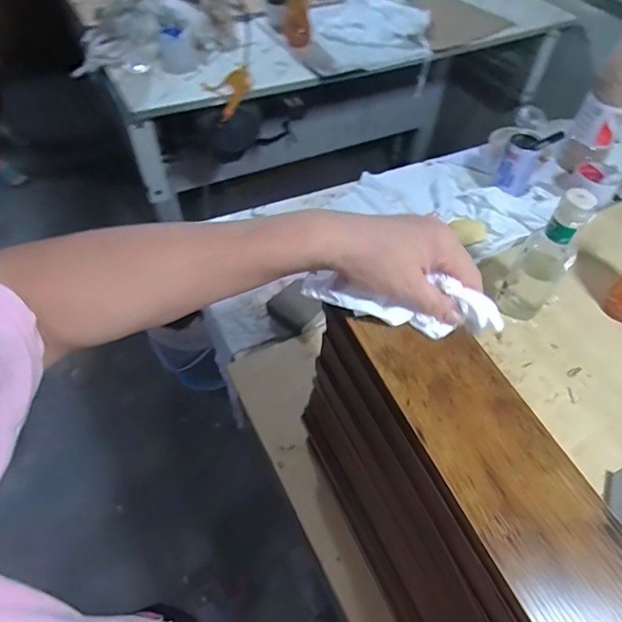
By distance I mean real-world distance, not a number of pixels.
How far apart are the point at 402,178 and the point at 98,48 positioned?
0.79 metres

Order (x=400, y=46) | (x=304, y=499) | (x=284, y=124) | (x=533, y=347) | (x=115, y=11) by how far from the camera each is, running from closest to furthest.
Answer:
(x=304, y=499)
(x=533, y=347)
(x=115, y=11)
(x=400, y=46)
(x=284, y=124)

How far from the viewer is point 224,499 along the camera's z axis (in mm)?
1304

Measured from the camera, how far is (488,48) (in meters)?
1.30

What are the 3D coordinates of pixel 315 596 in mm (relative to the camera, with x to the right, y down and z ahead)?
(13, 716, 1137)

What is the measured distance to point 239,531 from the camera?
1.22m

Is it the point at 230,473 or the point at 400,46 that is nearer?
the point at 400,46

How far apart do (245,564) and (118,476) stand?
1.558ft

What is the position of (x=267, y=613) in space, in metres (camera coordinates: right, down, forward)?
(-0.105, 0.748, 1.125)

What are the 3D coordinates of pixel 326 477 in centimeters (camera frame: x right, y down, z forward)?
(1.7, 18.6, 50.7)

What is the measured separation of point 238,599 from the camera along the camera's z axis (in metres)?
1.13

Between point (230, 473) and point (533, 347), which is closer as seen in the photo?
point (533, 347)

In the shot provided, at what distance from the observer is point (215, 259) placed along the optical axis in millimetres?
324

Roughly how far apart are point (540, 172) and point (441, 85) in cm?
103.3

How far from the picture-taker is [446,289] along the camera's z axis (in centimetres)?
34.6

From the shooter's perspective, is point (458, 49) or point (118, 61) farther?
point (458, 49)

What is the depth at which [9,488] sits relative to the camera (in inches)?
51.21

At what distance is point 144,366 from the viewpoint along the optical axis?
1502 millimetres

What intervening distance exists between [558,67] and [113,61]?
1.50m

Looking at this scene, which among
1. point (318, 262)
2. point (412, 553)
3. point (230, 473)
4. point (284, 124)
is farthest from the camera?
point (284, 124)

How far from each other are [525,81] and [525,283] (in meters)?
1.20

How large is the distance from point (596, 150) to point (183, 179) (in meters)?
1.15

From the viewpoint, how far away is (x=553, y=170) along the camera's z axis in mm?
930
